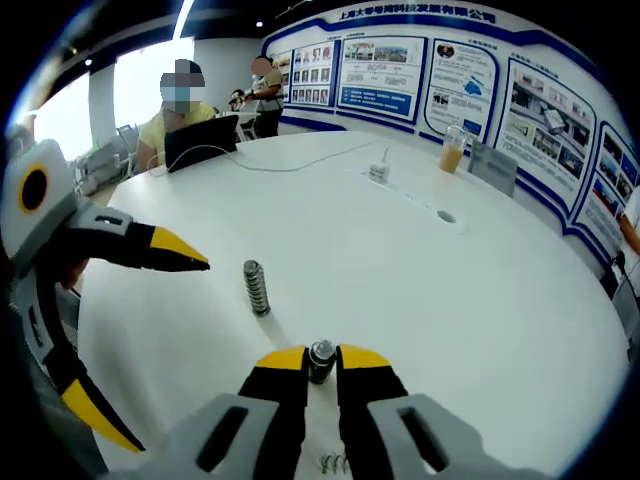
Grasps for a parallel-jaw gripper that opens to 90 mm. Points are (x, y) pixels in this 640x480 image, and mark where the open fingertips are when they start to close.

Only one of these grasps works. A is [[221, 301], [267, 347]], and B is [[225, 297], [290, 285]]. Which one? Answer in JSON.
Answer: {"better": "B", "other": "misses"}

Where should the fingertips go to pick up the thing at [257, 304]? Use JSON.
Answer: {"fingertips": [[244, 309], [268, 275]]}

